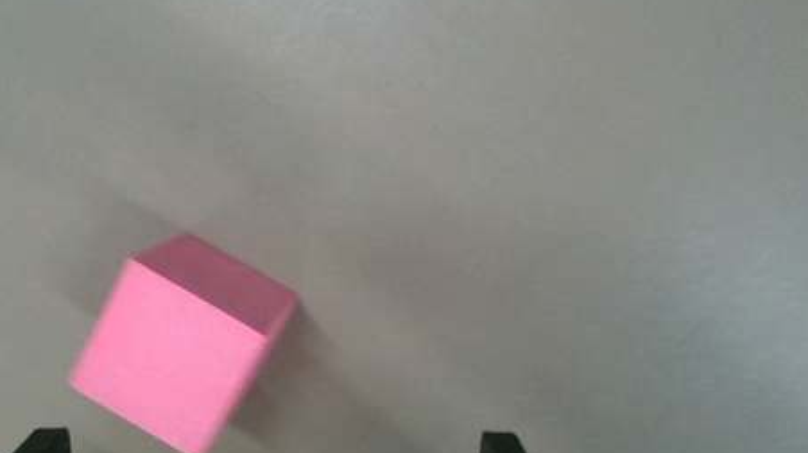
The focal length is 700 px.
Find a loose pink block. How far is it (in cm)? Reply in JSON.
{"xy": [185, 346], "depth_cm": 26.0}
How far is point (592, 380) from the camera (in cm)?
29.7
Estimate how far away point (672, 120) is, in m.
0.276
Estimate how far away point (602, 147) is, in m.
0.282
